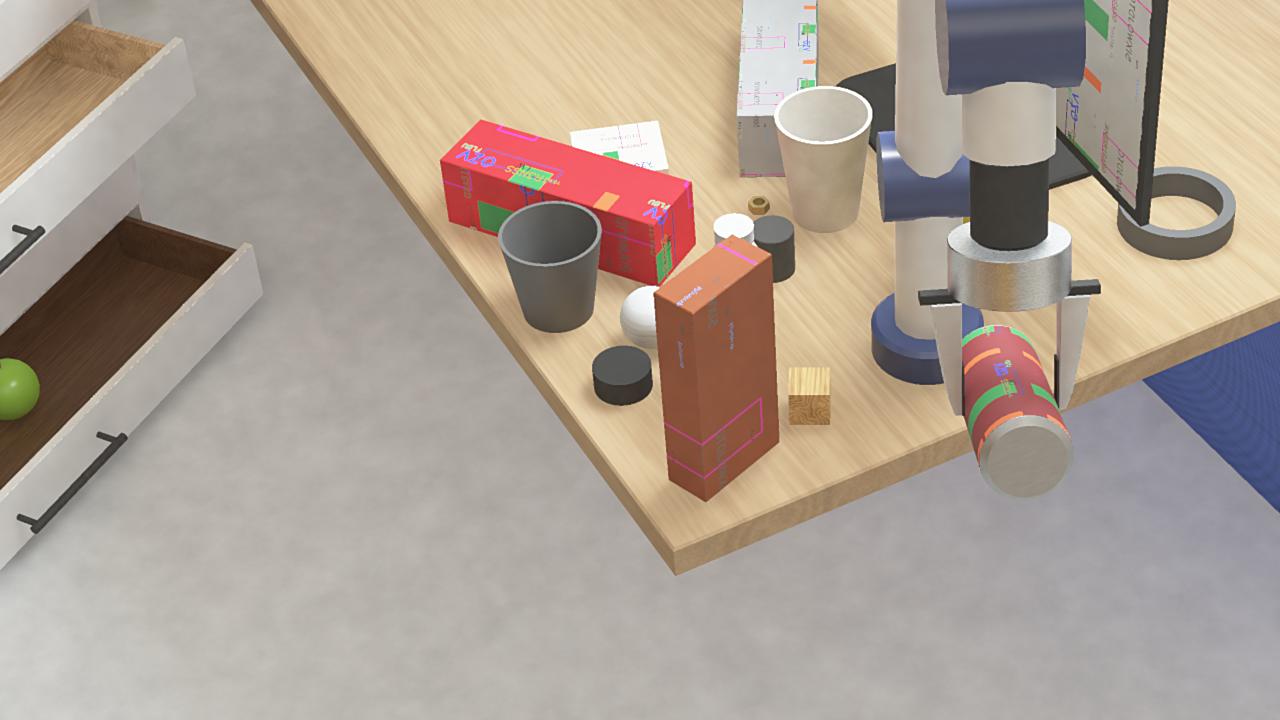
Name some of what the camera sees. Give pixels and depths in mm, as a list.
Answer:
- cup [553, 263]: 1970 mm
- nut [758, 205]: 2125 mm

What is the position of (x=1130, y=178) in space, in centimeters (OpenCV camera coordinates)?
(37.7, -13.9, 191.1)

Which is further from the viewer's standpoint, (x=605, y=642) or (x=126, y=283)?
(x=126, y=283)

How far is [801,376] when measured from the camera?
6.316 feet

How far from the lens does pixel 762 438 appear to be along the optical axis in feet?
6.21

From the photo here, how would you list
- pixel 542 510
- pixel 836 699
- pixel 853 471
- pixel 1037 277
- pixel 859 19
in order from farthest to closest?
pixel 542 510 → pixel 836 699 → pixel 859 19 → pixel 853 471 → pixel 1037 277

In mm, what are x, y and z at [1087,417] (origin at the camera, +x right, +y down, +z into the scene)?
(520, 67, 2890)

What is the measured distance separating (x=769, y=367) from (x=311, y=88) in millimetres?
1772

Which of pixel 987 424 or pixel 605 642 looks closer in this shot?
pixel 987 424

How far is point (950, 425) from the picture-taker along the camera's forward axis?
1.92 metres

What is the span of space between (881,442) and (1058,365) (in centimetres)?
48.2

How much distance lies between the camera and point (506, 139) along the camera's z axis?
6.955ft

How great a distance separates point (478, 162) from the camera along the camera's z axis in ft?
6.88

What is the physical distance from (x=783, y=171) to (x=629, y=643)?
0.71 meters

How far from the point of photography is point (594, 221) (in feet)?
6.59

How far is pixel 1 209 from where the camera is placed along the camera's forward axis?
2.69 m

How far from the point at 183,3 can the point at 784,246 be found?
187.6 centimetres

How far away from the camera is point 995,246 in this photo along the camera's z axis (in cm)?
138.7
